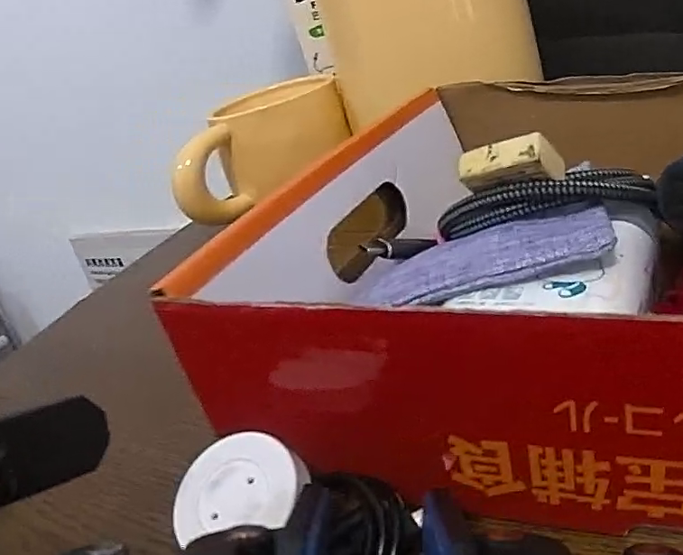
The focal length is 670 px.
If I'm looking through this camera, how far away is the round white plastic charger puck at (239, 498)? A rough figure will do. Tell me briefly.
Its depth is about 0.15 m.
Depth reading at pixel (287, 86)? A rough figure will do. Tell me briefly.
Close to 0.51 m.
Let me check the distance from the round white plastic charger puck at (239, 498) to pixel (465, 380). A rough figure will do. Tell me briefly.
Somewhere around 0.06 m.
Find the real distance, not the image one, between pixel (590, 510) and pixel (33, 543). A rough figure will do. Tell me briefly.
0.20 m or so.
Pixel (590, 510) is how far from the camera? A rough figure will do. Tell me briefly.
Approximately 0.15 m.
